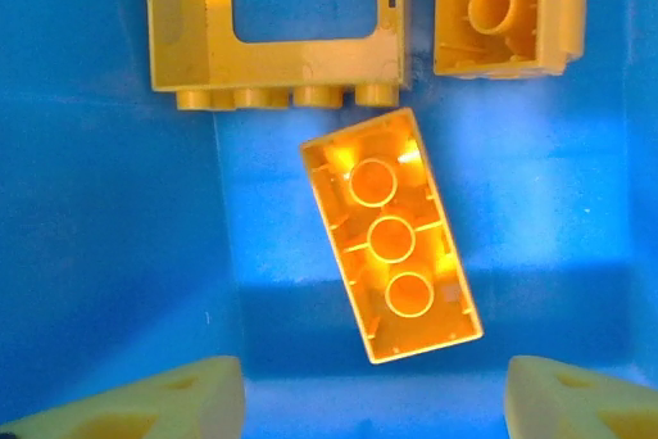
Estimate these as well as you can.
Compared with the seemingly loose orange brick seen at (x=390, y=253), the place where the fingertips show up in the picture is lower.
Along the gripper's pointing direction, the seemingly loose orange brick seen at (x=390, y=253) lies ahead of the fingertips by 49 millimetres.
